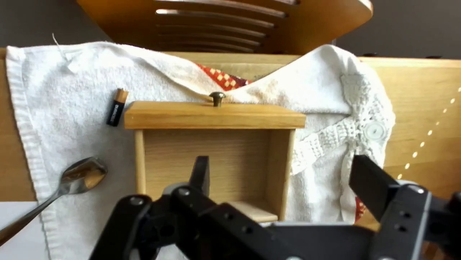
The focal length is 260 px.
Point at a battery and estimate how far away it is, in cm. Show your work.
Pixel: (116, 110)
Edges: (111, 125), (123, 89)
Size in the image = √((123 - 111)² + (125 - 89)²) = 38 px
True size ≈ 4.9 cm
Depth = focal length · true size / size in the image = 260 · 4.9 / 38 = 33.5 cm
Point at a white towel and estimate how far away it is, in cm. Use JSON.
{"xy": [72, 97], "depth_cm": 32.8}
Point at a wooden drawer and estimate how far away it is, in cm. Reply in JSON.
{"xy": [215, 117], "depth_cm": 30.1}
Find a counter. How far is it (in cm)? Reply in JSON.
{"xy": [418, 83], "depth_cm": 48.7}
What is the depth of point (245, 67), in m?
0.390
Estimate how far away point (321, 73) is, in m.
0.417
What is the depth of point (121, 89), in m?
0.335
